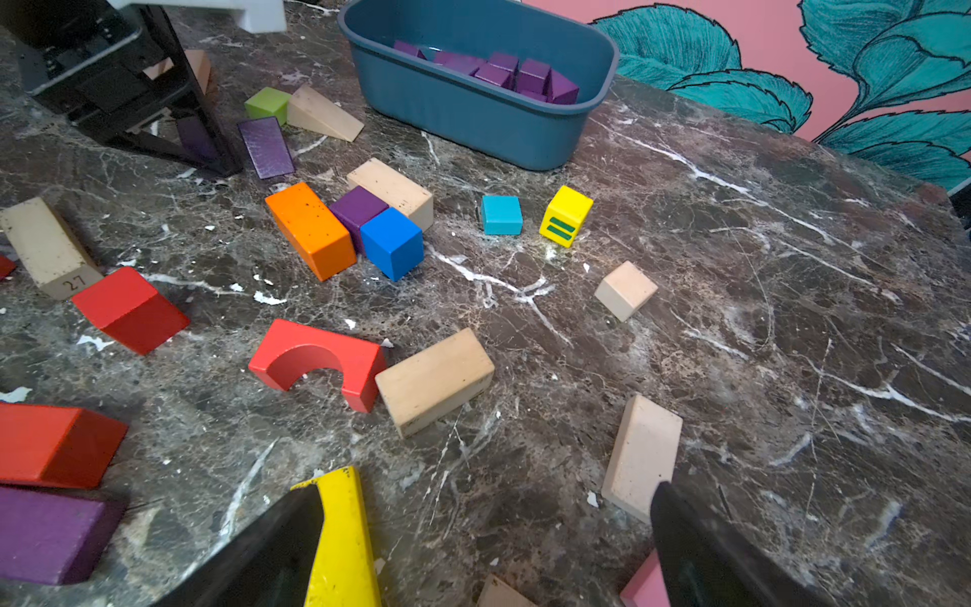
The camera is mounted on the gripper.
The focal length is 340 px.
At a 5cm opening, is the orange block located at column 308, row 224 too wide for the gripper fingers?
Answer:
no
Along the camera's axes, how far is it from the orange block located at column 308, row 224 to the blue cube located at column 392, row 241 in each of left/right, up/down and forward/back?
Answer:
5.6cm right, 1.1cm down, 0.0cm forward
The location of the orange block located at column 308, row 224: how do I move the purple cube located at column 359, row 205 there, using the camera's left/right, up/down and forward/back?
Answer:
2.9cm left, 1.6cm down, 1.4cm back
